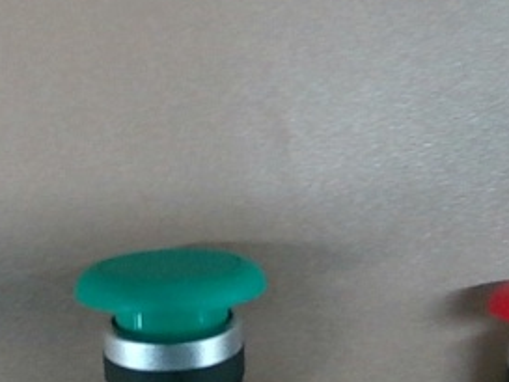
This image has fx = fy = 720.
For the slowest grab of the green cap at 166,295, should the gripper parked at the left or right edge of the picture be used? Right
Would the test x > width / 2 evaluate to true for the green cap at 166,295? No
